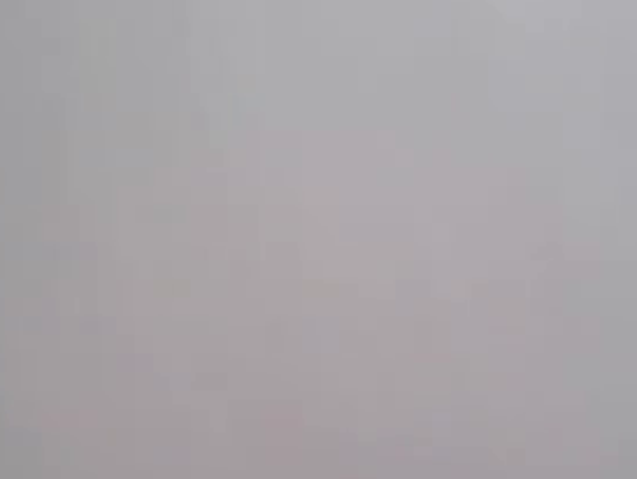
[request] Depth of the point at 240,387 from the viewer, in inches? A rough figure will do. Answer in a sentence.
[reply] The range from the camera to the point at 240,387 is 15 in.
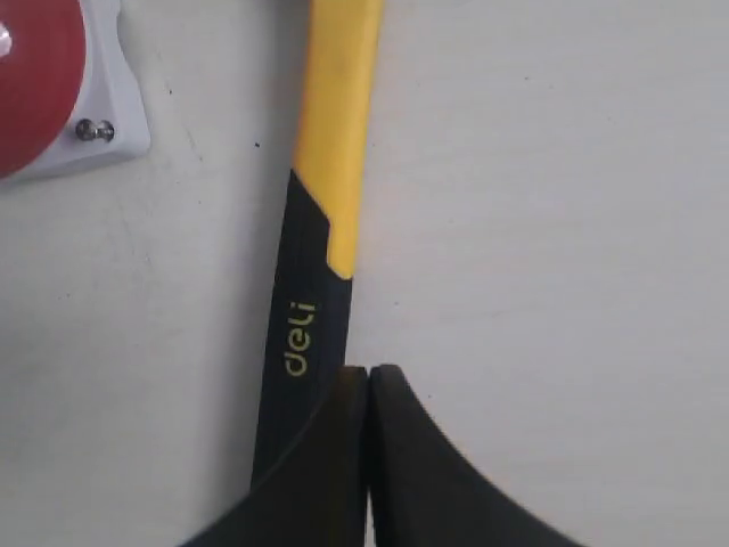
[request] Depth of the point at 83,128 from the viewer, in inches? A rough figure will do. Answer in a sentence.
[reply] The range from the camera to the point at 83,128 is 8 in.
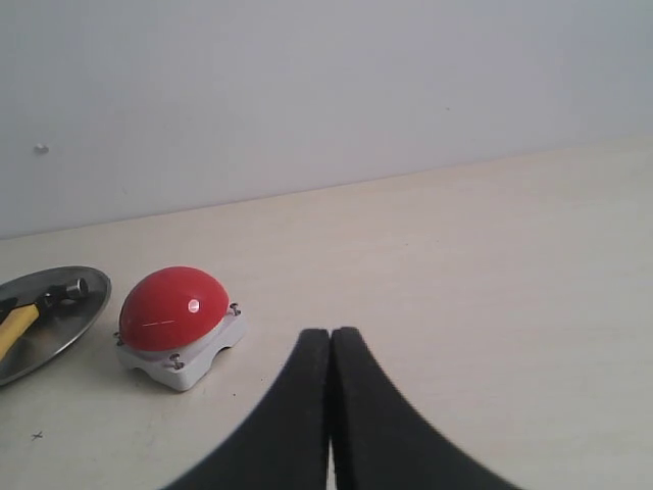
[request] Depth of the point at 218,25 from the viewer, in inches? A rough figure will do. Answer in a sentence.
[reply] The range from the camera to the point at 218,25 is 24 in.
